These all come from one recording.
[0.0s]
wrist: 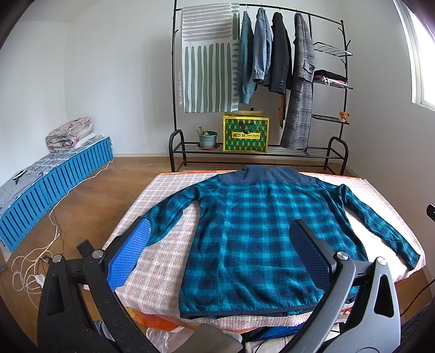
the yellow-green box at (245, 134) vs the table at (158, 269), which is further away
the yellow-green box
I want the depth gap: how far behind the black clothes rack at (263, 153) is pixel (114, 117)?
44 cm
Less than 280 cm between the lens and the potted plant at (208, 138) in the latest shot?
yes
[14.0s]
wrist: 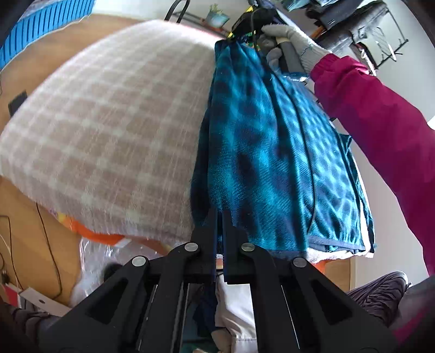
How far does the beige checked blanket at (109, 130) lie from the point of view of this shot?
16 cm
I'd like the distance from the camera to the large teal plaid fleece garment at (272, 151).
22 cm
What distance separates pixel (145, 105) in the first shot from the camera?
163 cm
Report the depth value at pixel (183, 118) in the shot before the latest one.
160 cm
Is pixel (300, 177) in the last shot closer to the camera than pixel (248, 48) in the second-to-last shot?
yes
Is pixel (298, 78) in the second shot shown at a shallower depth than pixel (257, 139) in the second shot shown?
no
